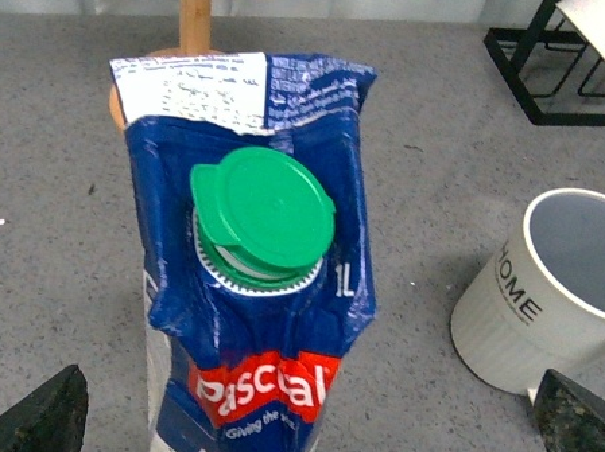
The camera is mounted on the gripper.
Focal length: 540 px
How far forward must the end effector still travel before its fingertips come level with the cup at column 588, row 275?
0.19 meters
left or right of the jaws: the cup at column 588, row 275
right
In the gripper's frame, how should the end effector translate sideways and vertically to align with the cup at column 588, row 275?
right: 0.18 meters, down: 0.08 meters
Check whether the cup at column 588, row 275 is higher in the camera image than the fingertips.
yes
